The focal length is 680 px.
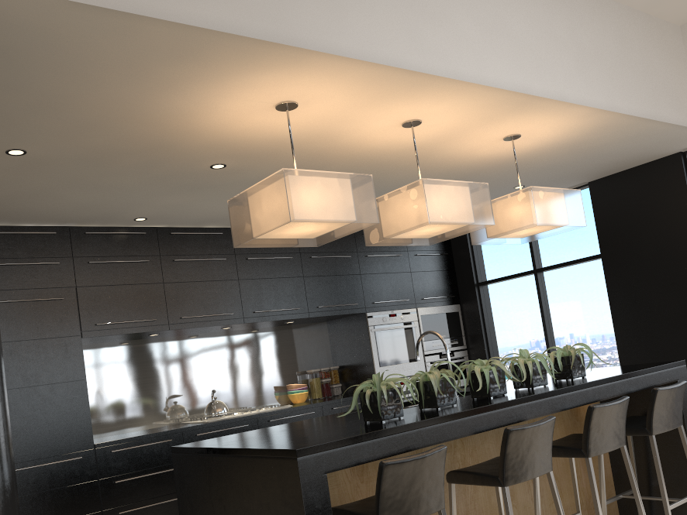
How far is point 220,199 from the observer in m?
5.25

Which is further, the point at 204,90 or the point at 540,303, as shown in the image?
the point at 540,303

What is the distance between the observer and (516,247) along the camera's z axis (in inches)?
291

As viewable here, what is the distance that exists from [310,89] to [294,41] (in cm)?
48

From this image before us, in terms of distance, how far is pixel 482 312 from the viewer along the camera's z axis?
769cm

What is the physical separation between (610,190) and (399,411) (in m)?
4.12

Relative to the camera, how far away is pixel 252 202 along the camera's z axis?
341 cm

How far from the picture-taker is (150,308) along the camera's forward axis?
18.3 ft

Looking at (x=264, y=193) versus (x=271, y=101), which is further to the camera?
(x=271, y=101)

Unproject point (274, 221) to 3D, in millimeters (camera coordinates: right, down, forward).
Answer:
(-324, -167, 3253)

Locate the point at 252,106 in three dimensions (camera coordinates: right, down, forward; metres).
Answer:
(-0.47, -0.77, 3.58)

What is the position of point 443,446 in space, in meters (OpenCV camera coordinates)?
(0.43, 0.81, 2.88)

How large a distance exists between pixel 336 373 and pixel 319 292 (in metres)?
1.09

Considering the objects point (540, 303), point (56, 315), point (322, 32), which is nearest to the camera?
point (322, 32)

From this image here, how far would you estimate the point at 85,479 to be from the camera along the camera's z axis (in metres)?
4.98

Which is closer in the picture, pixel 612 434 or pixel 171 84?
pixel 171 84

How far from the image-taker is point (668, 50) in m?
5.25

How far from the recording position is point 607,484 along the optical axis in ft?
15.4

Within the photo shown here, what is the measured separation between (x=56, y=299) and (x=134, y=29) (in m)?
3.05

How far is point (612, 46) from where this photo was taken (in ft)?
15.5

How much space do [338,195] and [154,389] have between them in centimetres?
361

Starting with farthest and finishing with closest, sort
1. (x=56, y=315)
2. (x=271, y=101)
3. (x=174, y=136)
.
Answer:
(x=56, y=315) → (x=174, y=136) → (x=271, y=101)

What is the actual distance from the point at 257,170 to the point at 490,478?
2543 mm
